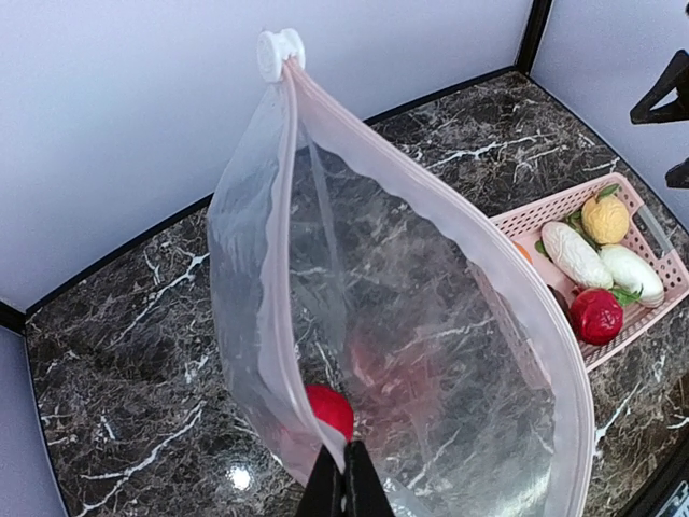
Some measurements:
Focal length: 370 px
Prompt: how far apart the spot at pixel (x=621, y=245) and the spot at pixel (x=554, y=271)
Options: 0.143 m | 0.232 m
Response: 0.143 m

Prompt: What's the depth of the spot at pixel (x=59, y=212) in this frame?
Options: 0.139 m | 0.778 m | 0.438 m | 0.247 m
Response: 0.438 m

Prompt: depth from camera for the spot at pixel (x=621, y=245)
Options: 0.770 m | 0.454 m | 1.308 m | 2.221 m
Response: 0.454 m

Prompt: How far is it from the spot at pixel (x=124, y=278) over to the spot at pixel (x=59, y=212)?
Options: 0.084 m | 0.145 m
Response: 0.145 m

